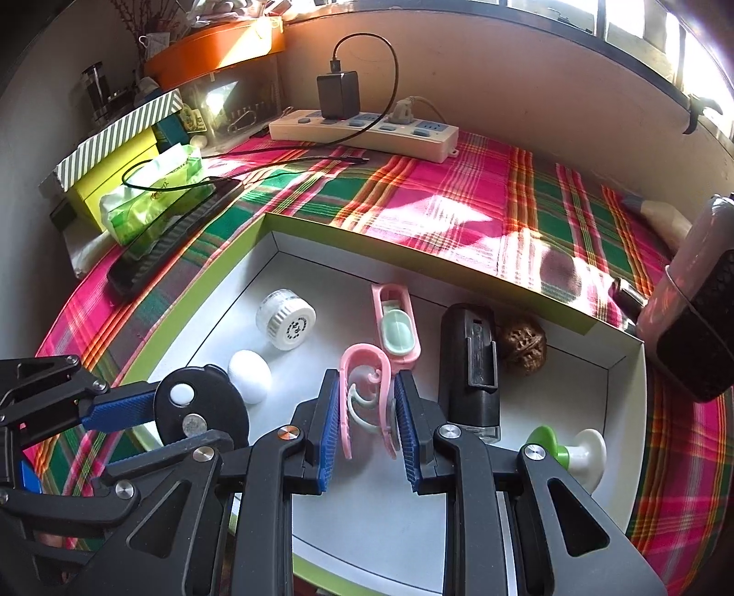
Work out how far the white cap at pixel <296, 328> is from the camera's viewpoint. (Unit: mm)
138 mm
How far off is the spot at <149, 194> from whoever took this picture? (Unit: mm)
221 mm
Estimate the distance from the camera to the spot at <347, 378>. (Unit: mm)
116 mm
Please tell me the depth of the spot at <469, 130> as seen from the camera. (Unit: mm)
340 mm
How far apart are the spot at <437, 269> and the white cap at pixel <296, 328> in real space, point to point? (Unit: mm)
77 mm
Compare the depth of the spot at <447, 461> and the spot at <423, 68>; which is closer to the camera?
the spot at <447, 461>
